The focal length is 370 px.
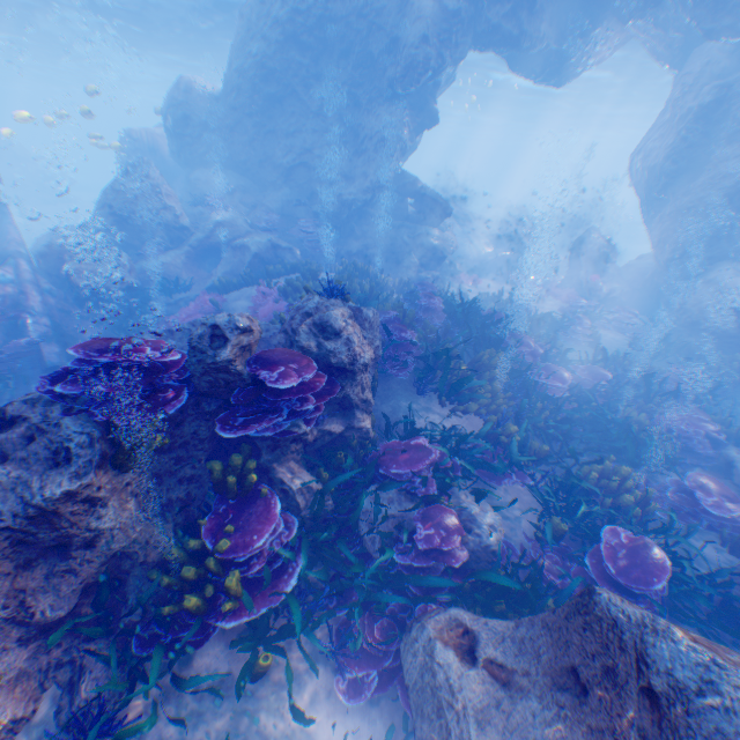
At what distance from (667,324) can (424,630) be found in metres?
16.7

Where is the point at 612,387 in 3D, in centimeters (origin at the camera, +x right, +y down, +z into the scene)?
(717, 53, 1095)

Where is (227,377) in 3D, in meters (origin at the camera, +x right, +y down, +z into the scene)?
(-1.81, 0.10, 4.70)

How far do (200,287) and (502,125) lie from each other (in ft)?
192

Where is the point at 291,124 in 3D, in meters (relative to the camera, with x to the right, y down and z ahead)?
(-3.46, -10.89, 16.41)

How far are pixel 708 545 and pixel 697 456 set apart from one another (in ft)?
10.7

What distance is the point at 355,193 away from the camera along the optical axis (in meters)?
16.0

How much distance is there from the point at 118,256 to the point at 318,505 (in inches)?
456

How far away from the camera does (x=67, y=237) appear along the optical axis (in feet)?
41.7

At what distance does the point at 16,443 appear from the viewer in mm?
3629

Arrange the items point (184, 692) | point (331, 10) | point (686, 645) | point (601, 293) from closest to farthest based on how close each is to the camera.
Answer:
point (686, 645), point (184, 692), point (331, 10), point (601, 293)

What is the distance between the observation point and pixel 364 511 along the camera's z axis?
5699mm

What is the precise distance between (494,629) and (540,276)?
2757 centimetres

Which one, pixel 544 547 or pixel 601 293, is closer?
pixel 544 547

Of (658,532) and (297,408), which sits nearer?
(297,408)

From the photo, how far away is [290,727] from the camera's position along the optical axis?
402 cm

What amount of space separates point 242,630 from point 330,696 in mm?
1294

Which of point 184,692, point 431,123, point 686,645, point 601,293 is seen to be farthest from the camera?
point 601,293

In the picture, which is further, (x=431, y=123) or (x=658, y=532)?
(x=431, y=123)

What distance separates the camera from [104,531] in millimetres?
3850

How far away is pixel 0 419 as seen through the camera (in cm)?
392

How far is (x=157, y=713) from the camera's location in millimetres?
3588

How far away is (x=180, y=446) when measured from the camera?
4820 mm
